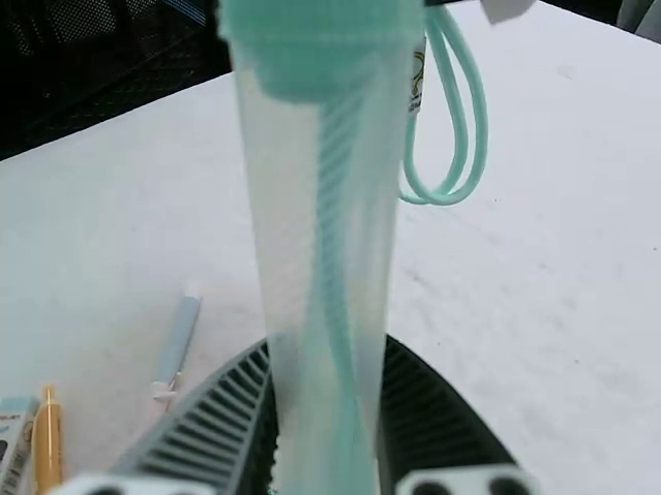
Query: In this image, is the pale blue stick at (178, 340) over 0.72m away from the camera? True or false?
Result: false
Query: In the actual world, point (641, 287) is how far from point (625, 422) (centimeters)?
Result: about 8.9cm
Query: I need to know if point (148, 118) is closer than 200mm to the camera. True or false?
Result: false
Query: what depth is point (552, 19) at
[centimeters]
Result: about 48.0cm
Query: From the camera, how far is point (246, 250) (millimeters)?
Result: about 336mm
